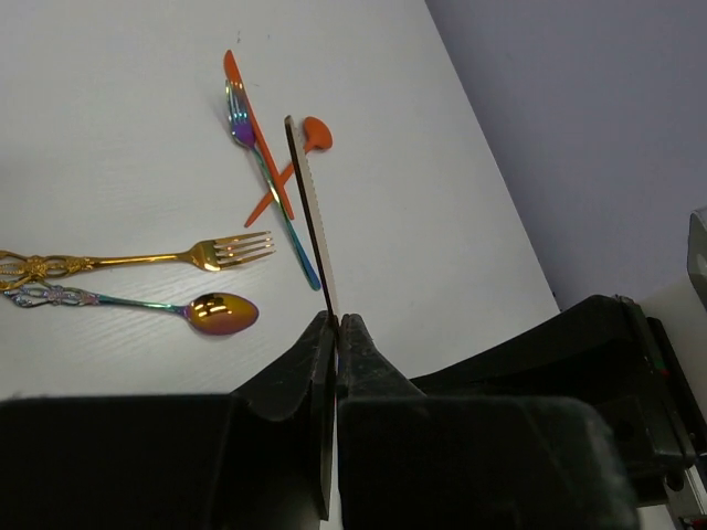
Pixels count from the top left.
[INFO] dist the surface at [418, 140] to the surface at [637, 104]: 357 millimeters
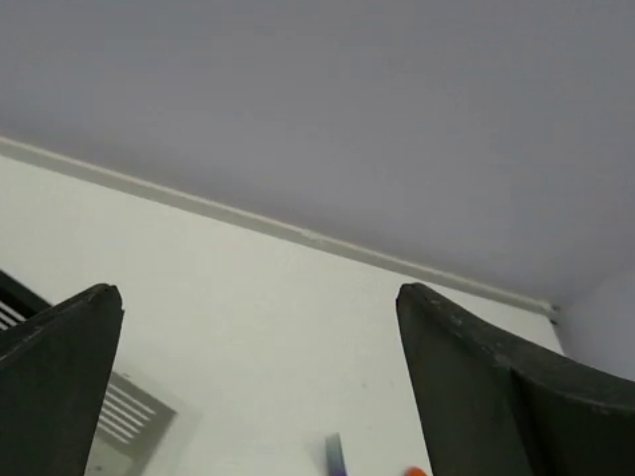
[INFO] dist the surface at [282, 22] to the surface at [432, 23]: 150 millimeters
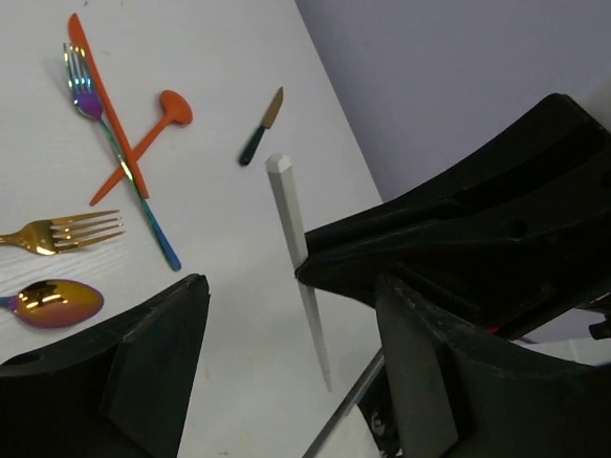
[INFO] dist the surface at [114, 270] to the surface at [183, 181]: 123 millimeters
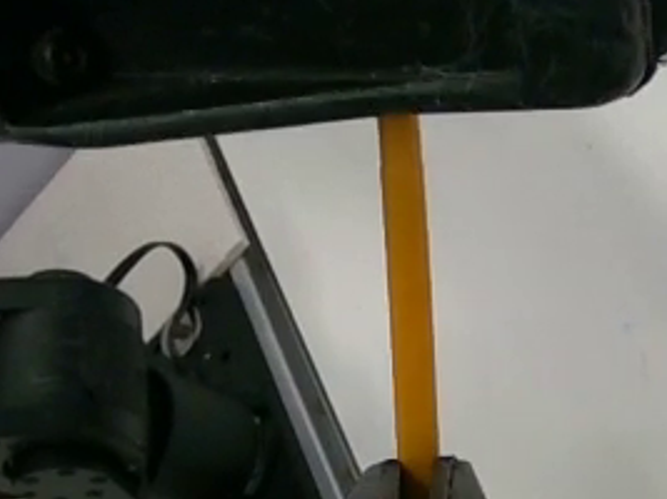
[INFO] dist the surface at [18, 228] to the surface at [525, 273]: 422 millimeters
